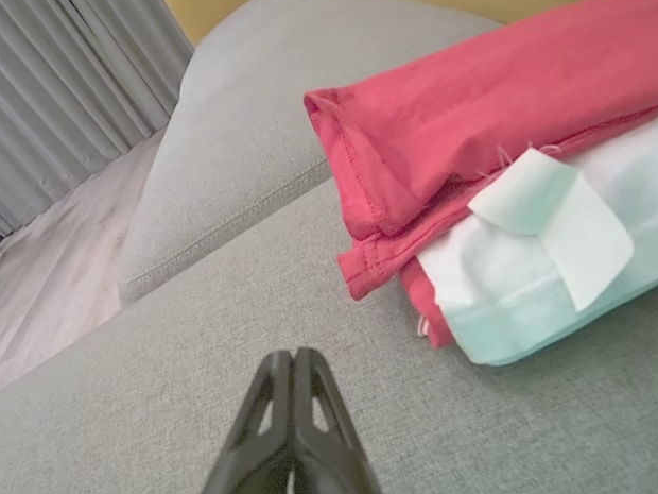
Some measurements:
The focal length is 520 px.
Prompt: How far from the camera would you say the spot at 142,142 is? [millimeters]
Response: 3514

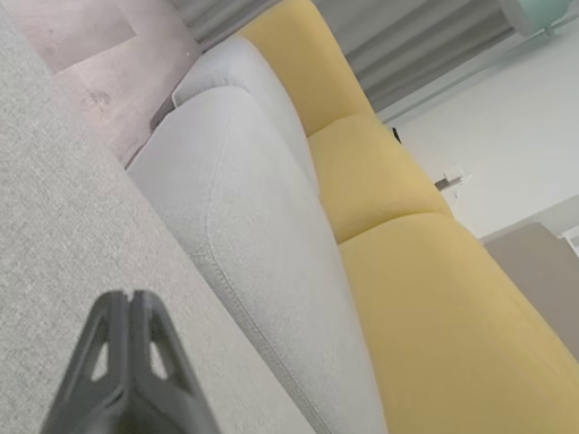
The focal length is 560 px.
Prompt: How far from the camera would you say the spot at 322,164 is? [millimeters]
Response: 2421

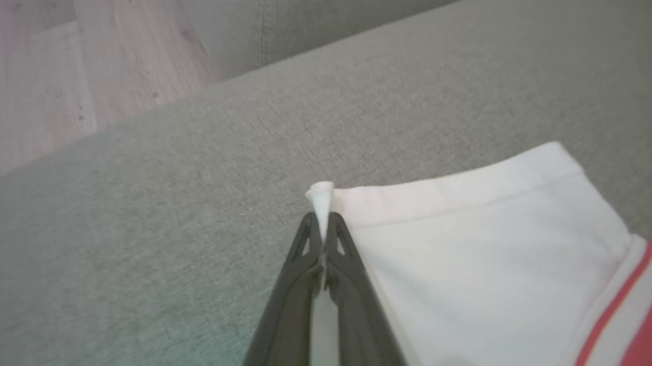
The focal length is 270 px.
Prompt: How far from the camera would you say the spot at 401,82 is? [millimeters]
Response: 164

